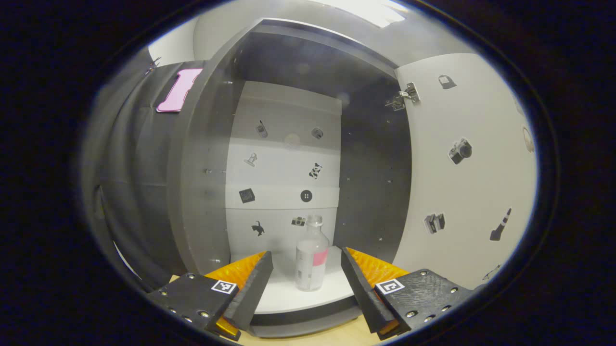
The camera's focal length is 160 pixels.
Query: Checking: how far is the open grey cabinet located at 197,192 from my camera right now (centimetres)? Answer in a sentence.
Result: Measured from the camera, the open grey cabinet located at 197,192 is 14.2 centimetres away.
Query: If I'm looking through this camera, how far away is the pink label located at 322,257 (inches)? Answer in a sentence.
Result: The pink label located at 322,257 sits 9.6 inches from the camera.
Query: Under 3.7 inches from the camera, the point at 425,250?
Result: nope
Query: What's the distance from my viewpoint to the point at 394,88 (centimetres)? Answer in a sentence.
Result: Seen from the camera, the point at 394,88 lies at a depth of 28.6 centimetres.
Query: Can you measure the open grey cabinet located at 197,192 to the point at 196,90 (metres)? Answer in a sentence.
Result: The real-world distance between the open grey cabinet located at 197,192 and the point at 196,90 is approximately 0.126 metres.
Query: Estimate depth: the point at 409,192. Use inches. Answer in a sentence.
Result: The range from the camera to the point at 409,192 is 10.6 inches.
